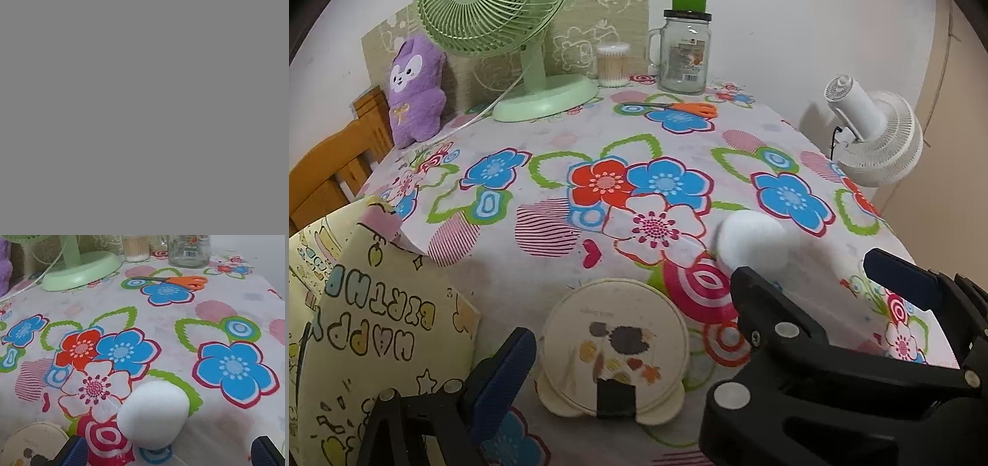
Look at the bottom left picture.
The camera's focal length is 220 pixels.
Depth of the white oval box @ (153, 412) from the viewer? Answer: approx. 149 mm
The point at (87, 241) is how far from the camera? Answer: approx. 496 mm
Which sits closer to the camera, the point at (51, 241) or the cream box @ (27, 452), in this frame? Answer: the cream box @ (27, 452)
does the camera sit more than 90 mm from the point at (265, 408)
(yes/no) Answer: yes
